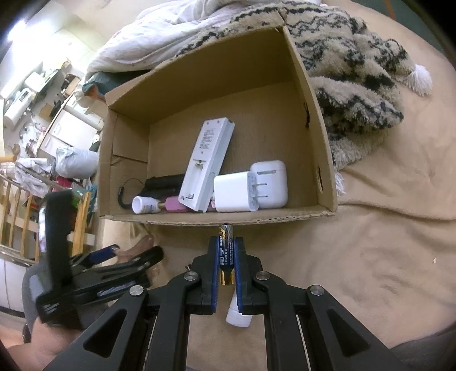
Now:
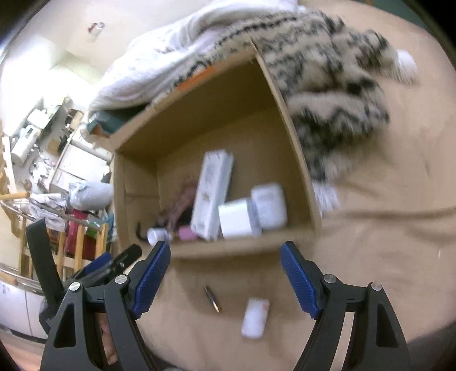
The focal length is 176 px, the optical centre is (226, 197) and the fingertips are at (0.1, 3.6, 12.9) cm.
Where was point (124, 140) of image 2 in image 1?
[121, 95]
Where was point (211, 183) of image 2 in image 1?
[207, 151]
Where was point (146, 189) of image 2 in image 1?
[135, 152]
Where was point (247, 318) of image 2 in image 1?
[235, 303]
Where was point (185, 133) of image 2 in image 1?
[186, 96]
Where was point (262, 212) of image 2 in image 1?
[262, 188]
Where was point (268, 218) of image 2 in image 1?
[267, 195]
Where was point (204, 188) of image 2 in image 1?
[198, 155]
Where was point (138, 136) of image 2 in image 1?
[136, 93]
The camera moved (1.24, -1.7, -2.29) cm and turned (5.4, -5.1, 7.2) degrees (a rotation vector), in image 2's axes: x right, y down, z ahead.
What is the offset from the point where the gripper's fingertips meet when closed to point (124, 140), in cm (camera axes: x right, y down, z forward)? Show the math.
Same point in image 1: (121, 95)
Lens distortion: too large to triangulate
Estimated depth: about 25.0 cm
Right of the camera: about -17.3 cm
Down from the camera: about -9.7 cm
Offset = (right, down, depth) - fingertips = (-17.3, -9.7, 25.0) - (0.1, 3.6, 12.9) = (-17.4, -13.3, 12.1) cm
Between the fingers? no
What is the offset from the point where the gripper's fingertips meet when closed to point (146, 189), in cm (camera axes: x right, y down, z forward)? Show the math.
Same point in image 1: (135, 152)
Lens distortion: too large to triangulate
Estimated depth: about 32.0 cm
Right of the camera: about -15.9 cm
Down from the camera: about -1.7 cm
Offset = (right, down, depth) - fingertips = (-15.9, -1.7, 32.0) - (0.1, 3.6, 12.9) = (-16.0, -5.3, 19.1) cm
Between the fingers? no
